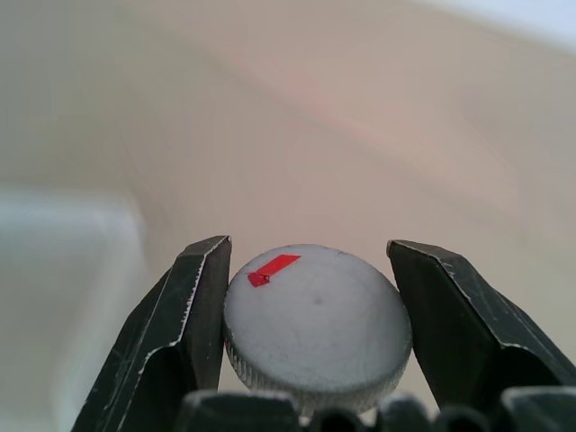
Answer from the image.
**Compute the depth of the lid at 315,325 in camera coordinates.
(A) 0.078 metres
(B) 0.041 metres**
A

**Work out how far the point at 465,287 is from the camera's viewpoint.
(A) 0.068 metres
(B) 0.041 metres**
A

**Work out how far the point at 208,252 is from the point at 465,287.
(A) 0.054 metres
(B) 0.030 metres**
A

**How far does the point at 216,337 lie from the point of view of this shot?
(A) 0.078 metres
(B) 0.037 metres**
A

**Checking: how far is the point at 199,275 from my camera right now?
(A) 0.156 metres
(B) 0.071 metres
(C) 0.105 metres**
B

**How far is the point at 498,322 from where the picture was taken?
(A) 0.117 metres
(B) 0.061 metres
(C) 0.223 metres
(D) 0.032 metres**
B

